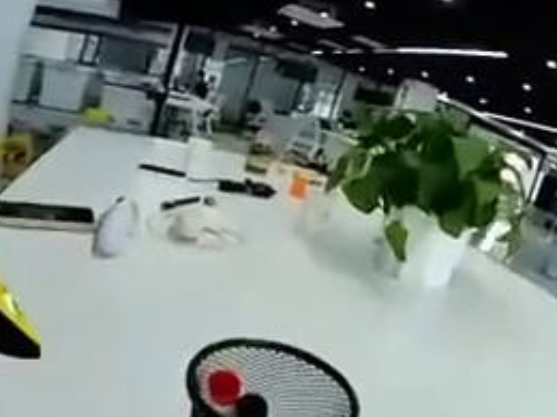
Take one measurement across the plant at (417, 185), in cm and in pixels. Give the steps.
Physical size ~ 30.2 cm
Opposite edges: (344, 191), (519, 177)
Apparent size = sqrt((519 - 344)**2 + (191 - 177)**2) = 176 px
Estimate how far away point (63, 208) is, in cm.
58.4
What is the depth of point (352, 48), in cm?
492.5
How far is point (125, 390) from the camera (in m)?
0.311
